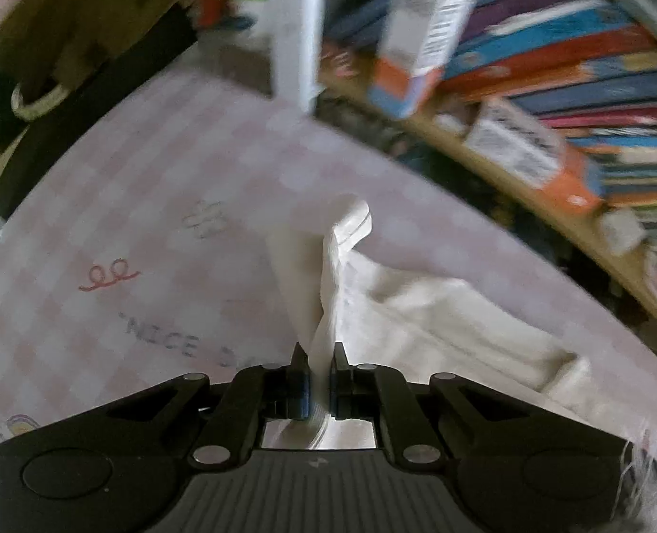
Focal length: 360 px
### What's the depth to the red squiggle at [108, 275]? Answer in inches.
about 10.6 inches

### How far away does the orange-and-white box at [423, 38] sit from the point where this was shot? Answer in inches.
about 8.2 inches

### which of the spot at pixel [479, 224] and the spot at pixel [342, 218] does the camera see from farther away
the spot at pixel [479, 224]

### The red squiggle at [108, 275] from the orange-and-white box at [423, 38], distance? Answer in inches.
about 12.2 inches

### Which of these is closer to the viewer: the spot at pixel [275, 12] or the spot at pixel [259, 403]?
the spot at pixel [259, 403]

